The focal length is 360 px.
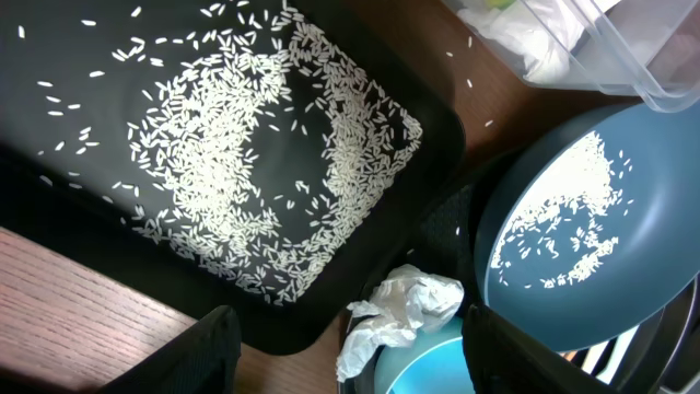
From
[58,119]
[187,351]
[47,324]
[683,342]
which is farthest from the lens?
[683,342]

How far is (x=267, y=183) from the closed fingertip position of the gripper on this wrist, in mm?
149

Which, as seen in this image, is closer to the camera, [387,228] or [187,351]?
[187,351]

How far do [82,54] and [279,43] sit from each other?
0.103m

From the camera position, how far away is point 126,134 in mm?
200

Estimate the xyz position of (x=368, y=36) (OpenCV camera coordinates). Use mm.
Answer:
(9, -97, 211)

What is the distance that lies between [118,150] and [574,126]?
0.906ft

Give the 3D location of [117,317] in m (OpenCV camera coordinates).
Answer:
(-0.155, 0.078, 0.231)

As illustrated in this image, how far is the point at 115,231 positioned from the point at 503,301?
28.3 centimetres

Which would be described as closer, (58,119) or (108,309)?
(58,119)

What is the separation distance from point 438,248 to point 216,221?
6.23 inches

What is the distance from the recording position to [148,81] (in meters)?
0.195

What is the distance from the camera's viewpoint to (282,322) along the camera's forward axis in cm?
24.6

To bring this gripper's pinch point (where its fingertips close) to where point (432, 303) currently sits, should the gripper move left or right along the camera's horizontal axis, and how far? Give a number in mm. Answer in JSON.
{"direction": "right", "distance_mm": 57}

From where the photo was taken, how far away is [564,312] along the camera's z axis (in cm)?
30.3

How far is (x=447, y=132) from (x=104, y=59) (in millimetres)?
200

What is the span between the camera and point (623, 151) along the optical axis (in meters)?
0.266

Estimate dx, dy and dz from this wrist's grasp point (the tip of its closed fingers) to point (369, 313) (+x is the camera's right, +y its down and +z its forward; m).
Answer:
(0.012, 0.046, 0.151)

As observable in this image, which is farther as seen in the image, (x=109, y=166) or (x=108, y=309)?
(x=108, y=309)

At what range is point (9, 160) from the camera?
0.190 m

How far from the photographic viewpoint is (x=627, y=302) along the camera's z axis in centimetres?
29.8

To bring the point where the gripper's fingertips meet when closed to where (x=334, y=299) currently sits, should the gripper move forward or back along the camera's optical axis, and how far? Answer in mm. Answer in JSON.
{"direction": "forward", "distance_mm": 144}

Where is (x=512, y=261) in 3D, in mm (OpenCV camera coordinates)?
(129, 50, 286)

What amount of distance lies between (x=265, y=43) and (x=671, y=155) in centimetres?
30.6

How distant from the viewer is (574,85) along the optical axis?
222 millimetres

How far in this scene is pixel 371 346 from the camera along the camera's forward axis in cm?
25.2

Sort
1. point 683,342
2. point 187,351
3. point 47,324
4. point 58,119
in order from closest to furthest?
point 187,351, point 58,119, point 47,324, point 683,342
